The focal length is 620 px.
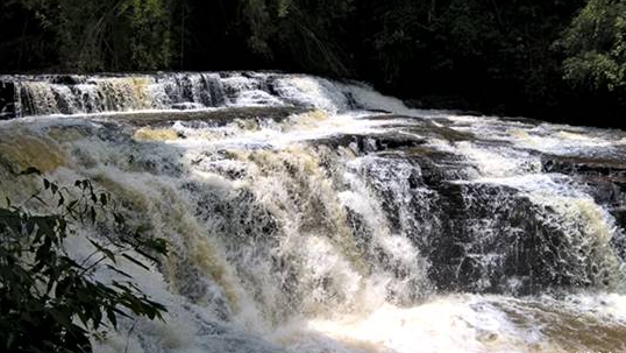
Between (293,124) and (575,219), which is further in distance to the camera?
(293,124)

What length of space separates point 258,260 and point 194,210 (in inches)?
28.2

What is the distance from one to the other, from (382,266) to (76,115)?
4.50 meters

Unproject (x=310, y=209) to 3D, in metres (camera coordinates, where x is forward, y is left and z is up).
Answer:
(6.02, 0.03, -0.32)

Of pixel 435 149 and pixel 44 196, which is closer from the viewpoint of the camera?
pixel 44 196

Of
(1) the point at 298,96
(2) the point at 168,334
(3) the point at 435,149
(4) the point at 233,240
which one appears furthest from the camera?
(1) the point at 298,96

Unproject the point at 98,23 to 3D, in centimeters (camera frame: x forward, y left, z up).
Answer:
(1172, 408, 290)

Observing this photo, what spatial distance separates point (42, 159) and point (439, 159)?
4.06 meters

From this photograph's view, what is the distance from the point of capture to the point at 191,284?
4.91 metres

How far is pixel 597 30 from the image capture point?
35.1ft

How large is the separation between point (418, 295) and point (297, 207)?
55.8 inches

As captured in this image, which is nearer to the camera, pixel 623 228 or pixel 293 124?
pixel 623 228

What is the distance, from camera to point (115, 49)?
11793 millimetres

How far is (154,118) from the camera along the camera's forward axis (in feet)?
25.1

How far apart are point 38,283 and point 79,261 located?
40 cm

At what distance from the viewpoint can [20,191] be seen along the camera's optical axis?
4.44 meters

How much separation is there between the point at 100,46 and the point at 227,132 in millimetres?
5661

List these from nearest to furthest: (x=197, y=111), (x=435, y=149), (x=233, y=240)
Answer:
(x=233, y=240)
(x=435, y=149)
(x=197, y=111)

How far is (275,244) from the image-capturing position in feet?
18.5

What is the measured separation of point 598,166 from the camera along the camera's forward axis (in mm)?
6759

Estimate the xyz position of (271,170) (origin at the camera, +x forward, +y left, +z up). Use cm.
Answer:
(600, 40, 6)

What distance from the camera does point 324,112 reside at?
915 cm

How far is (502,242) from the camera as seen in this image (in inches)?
242
